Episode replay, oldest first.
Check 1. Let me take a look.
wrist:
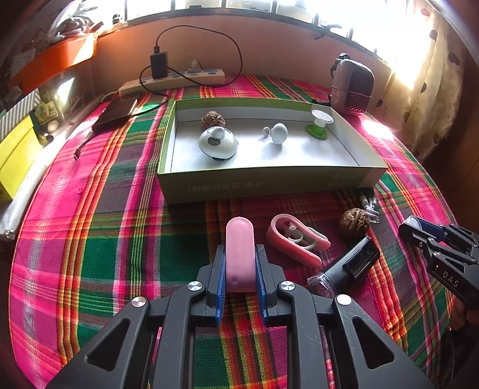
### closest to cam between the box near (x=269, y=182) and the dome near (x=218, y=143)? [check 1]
The box.

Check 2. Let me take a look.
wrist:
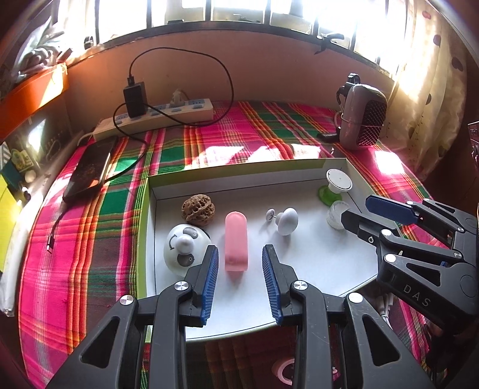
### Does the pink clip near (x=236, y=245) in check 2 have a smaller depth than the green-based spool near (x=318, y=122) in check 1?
Yes.

